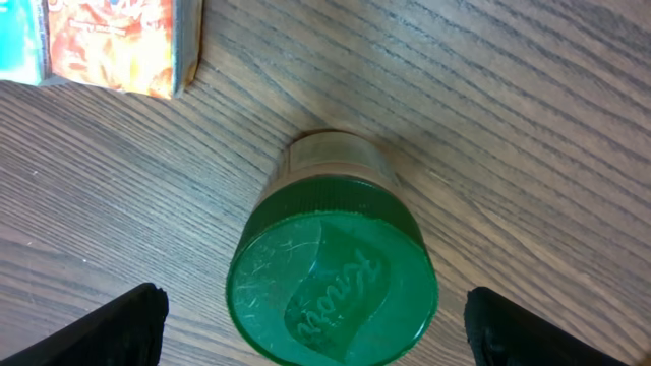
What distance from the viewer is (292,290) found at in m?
0.099

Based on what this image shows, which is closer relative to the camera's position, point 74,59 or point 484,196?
point 74,59

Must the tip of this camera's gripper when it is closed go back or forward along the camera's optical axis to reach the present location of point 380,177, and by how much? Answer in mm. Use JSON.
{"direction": "forward", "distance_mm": 24}

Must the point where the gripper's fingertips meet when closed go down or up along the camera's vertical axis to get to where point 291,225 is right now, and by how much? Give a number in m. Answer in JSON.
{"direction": "up", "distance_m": 0.023}

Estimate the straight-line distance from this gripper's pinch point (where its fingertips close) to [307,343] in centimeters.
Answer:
2.3

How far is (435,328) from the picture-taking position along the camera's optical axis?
21.5 centimetres

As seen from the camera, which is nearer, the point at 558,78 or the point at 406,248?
the point at 406,248

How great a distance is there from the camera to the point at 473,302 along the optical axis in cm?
9.2

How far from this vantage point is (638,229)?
18.2 centimetres

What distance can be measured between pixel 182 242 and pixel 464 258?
167 millimetres

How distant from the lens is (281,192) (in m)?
0.104

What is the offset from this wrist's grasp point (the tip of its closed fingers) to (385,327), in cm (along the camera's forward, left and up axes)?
(1.0, -2.0, -1.2)

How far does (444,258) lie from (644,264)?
0.116 metres

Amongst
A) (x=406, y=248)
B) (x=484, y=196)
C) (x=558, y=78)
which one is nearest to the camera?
(x=406, y=248)

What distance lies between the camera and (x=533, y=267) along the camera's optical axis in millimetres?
194

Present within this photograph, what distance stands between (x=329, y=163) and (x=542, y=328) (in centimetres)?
7.5

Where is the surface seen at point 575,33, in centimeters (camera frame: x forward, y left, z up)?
(14.5, -11.2, 6.6)

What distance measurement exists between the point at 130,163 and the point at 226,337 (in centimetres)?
13.1

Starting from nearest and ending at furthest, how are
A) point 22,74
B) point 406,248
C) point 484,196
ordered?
point 406,248, point 22,74, point 484,196

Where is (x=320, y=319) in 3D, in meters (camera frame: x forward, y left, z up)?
(0.104, 0.001, -0.044)

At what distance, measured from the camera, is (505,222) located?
0.600 ft

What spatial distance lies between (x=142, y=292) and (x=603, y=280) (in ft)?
0.800

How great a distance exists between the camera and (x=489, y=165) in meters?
0.170

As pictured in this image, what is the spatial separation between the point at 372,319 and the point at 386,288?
13 millimetres

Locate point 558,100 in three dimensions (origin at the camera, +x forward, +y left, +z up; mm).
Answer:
(156, -113, 39)

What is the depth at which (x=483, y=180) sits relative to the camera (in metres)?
0.174

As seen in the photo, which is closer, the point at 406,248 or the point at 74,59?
the point at 406,248
